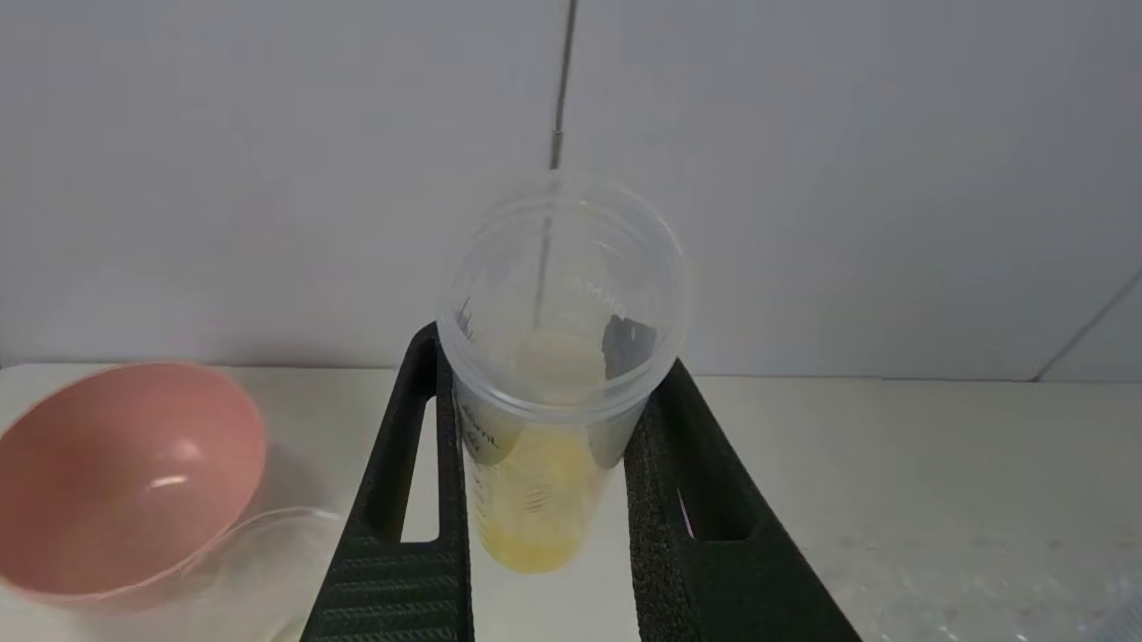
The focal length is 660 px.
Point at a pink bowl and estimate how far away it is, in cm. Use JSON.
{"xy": [117, 476], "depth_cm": 40.3}
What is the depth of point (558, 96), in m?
0.34
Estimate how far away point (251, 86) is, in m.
0.33
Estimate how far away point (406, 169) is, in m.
0.37
